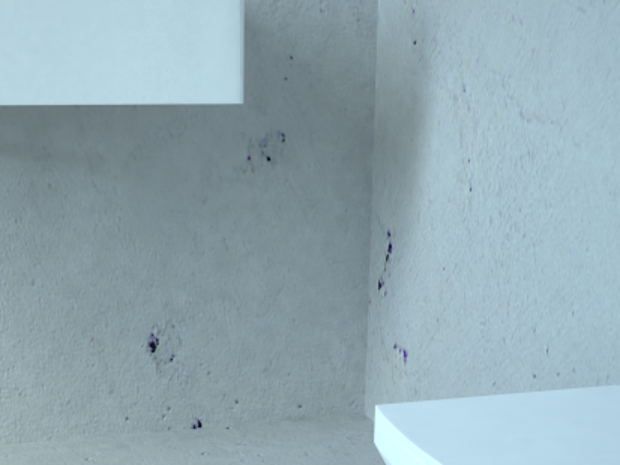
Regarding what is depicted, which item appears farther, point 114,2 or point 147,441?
point 147,441

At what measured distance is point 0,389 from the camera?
256 cm

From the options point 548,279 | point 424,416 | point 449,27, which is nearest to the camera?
point 424,416

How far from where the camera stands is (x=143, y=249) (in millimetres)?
2609

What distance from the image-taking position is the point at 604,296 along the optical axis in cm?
189

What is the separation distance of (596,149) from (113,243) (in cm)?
105

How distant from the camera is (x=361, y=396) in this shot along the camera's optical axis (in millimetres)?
2816

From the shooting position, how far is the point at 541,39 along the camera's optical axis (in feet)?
6.74

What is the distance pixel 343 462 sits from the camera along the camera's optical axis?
8.27 ft

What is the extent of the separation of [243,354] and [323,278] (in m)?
0.23

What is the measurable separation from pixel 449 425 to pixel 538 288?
2.08 ft

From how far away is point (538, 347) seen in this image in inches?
82.0

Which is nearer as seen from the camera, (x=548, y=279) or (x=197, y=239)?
(x=548, y=279)

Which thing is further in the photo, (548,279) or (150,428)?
(150,428)

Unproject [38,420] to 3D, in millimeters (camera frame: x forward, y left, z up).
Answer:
(2600, 535, -371)

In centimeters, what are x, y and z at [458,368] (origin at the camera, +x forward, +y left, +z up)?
(237, -27, -24)

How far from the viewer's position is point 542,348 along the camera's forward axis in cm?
207

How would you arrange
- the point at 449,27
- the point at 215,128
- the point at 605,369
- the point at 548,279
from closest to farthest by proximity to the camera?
the point at 605,369, the point at 548,279, the point at 449,27, the point at 215,128

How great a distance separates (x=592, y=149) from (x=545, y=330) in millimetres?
307

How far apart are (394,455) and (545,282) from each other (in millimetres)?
658

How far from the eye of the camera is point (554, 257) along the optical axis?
203 cm

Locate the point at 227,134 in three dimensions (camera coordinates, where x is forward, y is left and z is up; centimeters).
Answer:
(263, 16, 19)

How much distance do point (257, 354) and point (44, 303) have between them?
449mm
